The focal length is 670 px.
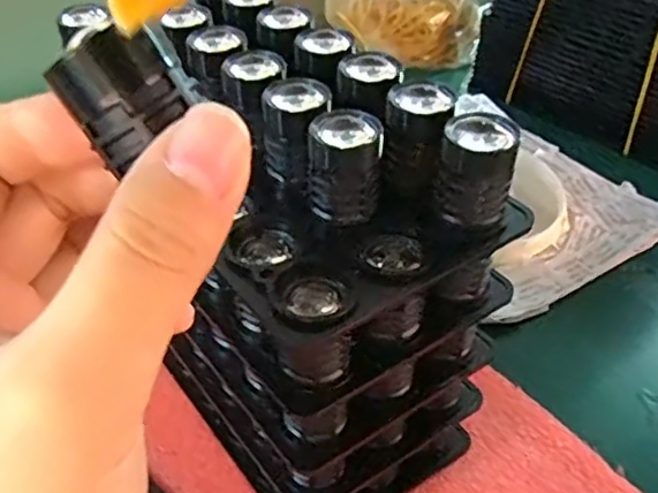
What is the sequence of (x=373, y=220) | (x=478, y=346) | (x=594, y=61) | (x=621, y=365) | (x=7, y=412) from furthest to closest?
1. (x=594, y=61)
2. (x=621, y=365)
3. (x=478, y=346)
4. (x=373, y=220)
5. (x=7, y=412)

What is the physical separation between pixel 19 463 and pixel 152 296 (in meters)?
0.033

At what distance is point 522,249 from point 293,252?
9.50 inches

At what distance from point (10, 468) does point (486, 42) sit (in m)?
0.533

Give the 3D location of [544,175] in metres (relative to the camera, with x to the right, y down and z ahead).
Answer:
(0.143, -0.046, 0.466)

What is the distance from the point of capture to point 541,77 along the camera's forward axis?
1.788 ft

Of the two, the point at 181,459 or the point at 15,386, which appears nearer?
the point at 15,386

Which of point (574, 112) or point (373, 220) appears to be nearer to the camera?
point (373, 220)

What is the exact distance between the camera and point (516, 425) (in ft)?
1.080

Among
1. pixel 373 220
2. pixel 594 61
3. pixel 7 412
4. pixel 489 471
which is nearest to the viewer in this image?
pixel 7 412

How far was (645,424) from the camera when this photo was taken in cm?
34.6

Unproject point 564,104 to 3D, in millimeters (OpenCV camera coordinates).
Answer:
(179, -108, 541)

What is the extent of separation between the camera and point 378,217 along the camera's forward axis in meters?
0.227

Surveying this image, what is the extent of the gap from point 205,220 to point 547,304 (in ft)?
1.075

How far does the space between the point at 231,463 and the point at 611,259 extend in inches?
10.67

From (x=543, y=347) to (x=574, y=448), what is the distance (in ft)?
0.226

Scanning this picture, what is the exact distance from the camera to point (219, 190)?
0.380 ft

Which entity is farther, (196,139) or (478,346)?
(478,346)

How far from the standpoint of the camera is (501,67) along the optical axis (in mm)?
561

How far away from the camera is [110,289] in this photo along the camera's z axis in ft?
0.345

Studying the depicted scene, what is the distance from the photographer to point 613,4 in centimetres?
48.2

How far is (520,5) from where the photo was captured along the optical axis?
0.532 metres

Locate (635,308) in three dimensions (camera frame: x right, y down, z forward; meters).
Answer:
(0.179, 0.037, 0.404)
